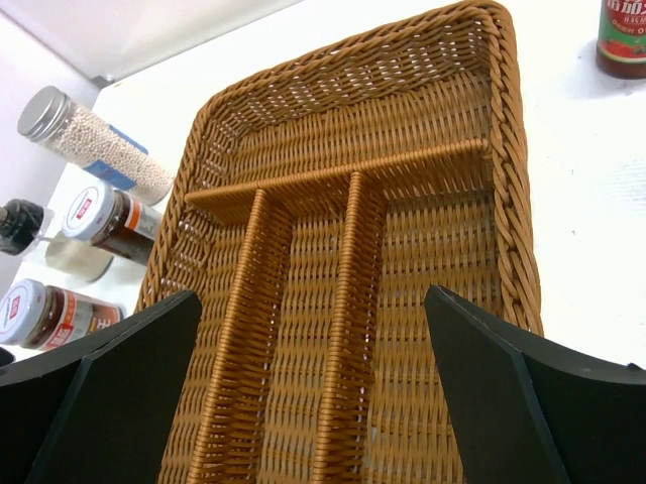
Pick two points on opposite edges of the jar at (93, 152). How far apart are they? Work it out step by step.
Real size ~ 5.3 cm
Endpoints: (83, 168), (111, 126)
Size in the image = sqrt((111 - 83)**2 + (168 - 126)**2) = 50 px
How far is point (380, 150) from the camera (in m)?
0.336
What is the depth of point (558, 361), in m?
0.076
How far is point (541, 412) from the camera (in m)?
0.070
